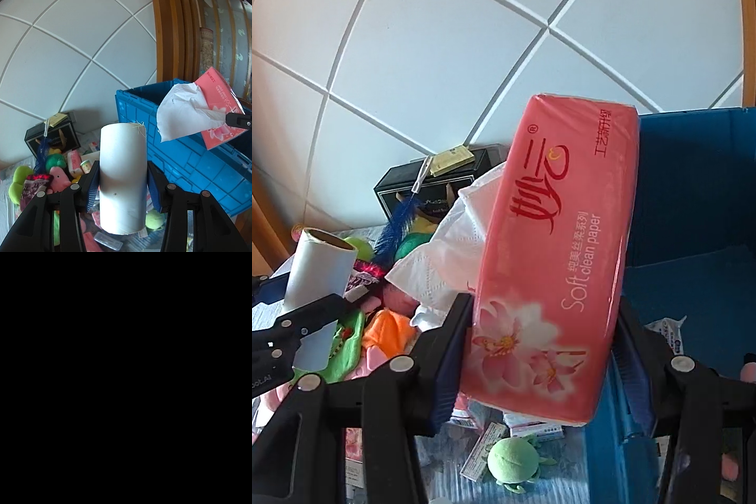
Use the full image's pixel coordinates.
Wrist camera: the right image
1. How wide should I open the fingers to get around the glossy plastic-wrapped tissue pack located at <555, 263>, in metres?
0.046
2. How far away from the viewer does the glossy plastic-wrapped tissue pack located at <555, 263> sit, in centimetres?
10.1
